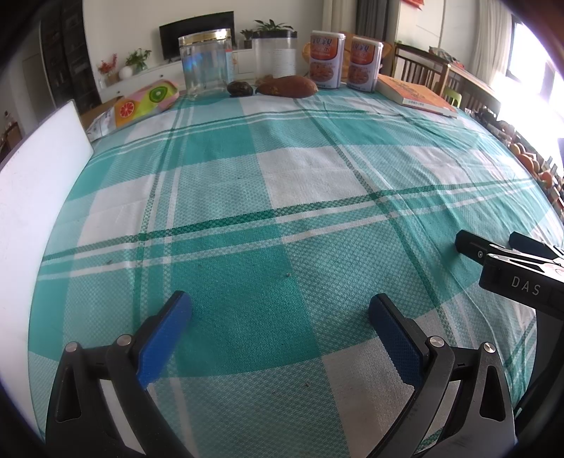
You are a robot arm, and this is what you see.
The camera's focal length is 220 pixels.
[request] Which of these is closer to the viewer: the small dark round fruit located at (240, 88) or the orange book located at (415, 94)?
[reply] The small dark round fruit
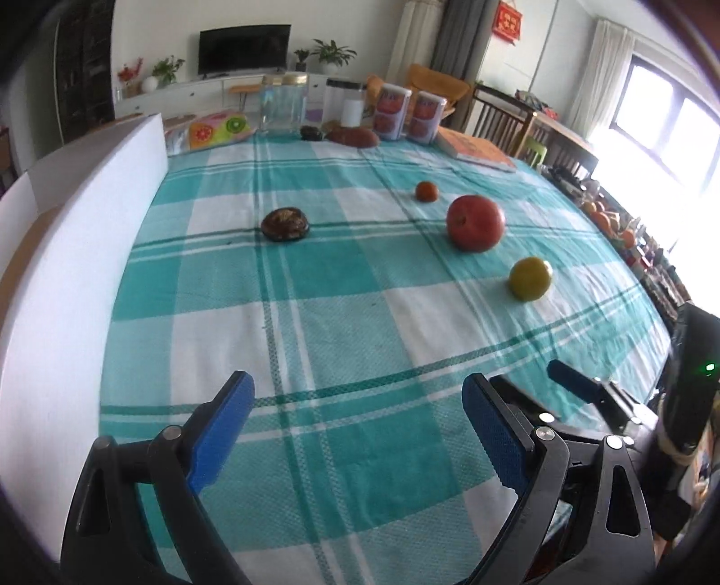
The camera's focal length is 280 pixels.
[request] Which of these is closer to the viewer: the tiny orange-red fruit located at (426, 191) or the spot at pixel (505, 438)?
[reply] The spot at pixel (505, 438)
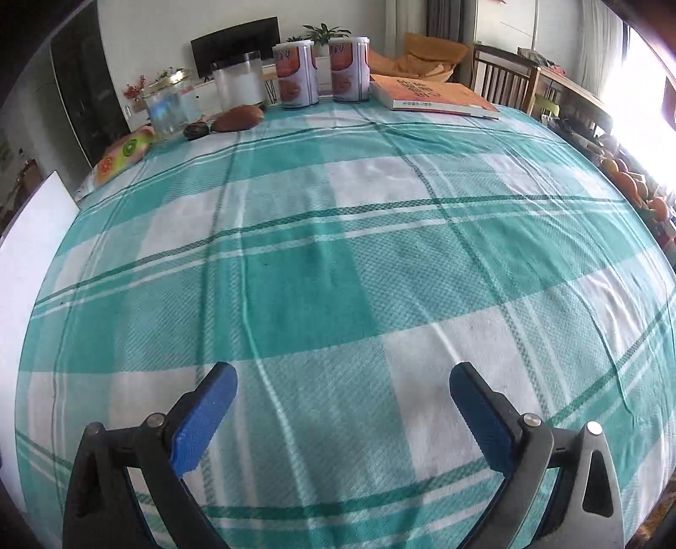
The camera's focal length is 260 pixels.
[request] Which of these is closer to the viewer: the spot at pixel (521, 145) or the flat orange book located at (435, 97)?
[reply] The spot at pixel (521, 145)
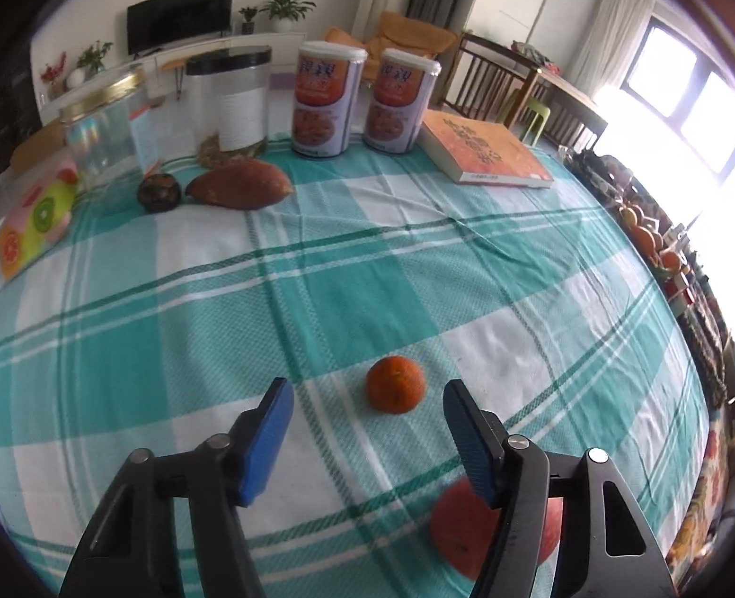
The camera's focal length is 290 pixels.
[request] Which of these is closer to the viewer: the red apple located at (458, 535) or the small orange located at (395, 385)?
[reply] The red apple
